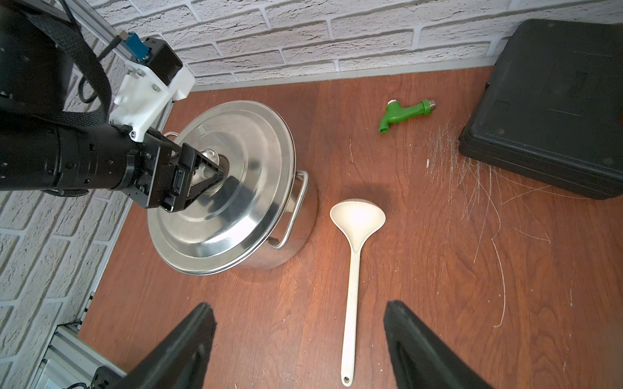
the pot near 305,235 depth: 412 mm
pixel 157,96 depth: 231 mm
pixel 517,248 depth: 326 mm
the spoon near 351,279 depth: 374 mm
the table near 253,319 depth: 418 mm
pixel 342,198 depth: 441 mm
